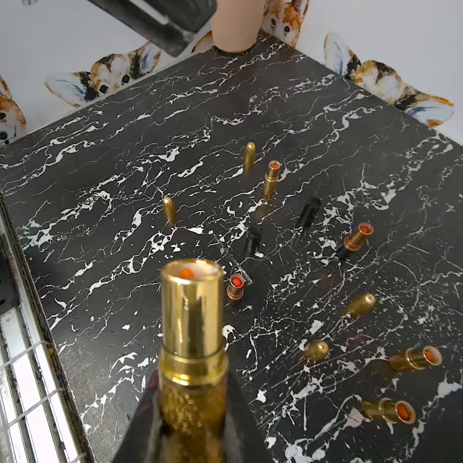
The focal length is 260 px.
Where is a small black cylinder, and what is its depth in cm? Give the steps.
Position in the image: (311, 208)
Edges: (302, 227), (316, 198)
Span in pixels = √((316 - 302)² + (227 - 198)²) = 32 px
Actual span ≈ 4.7 cm
Distance from the camera = focal length · actual span / span in pixels = 260 · 4.7 / 32 = 38.2 cm
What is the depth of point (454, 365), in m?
0.296
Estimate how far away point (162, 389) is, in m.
0.068
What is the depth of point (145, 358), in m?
0.321
